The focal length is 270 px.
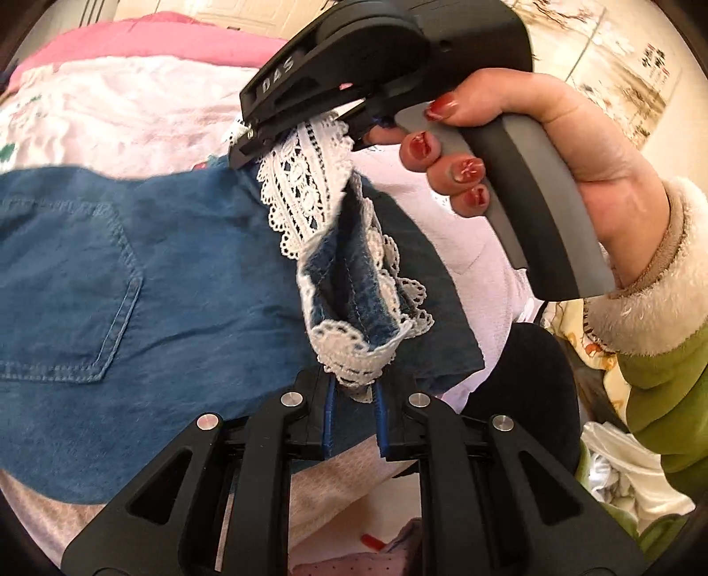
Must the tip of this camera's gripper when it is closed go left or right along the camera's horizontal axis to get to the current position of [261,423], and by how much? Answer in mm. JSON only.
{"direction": "left", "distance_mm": 26}

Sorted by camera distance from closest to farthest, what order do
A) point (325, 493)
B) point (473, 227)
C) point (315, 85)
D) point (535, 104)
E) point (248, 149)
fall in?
point (535, 104), point (315, 85), point (325, 493), point (248, 149), point (473, 227)

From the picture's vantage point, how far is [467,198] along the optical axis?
0.328 ft

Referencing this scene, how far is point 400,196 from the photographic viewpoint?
0.31 meters

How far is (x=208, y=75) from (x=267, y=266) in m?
0.53

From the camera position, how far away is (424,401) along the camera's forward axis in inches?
3.03

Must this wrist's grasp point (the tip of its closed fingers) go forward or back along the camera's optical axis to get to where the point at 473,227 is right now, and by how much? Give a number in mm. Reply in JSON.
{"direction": "forward", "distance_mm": 239}

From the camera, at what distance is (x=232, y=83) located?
37.6 centimetres

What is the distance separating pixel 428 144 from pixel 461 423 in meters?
0.10

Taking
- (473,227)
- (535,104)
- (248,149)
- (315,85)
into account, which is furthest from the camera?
(473,227)

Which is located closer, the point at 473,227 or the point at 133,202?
the point at 133,202

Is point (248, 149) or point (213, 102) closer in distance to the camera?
point (248, 149)

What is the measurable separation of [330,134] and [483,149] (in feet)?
0.24

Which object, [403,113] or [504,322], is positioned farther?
[504,322]

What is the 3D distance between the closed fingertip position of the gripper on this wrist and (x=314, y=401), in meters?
0.05

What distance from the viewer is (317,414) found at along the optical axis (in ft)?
0.25

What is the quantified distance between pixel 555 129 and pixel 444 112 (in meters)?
0.05

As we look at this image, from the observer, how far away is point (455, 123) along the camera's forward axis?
90 mm

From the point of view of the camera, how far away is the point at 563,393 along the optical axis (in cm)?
22.0

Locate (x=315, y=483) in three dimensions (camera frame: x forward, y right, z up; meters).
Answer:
(0.114, -0.020, -0.105)

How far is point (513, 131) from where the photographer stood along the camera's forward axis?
0.08 m

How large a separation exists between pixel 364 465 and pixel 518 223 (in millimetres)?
146

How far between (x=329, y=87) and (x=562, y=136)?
0.323ft

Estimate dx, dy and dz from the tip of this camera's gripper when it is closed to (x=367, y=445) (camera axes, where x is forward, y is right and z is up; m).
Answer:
(0.005, 0.008, -0.058)

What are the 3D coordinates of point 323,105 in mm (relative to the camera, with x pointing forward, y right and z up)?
(111, -15, 85)

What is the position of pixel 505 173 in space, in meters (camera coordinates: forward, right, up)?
(0.087, 0.058, 0.042)

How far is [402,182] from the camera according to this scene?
350 millimetres
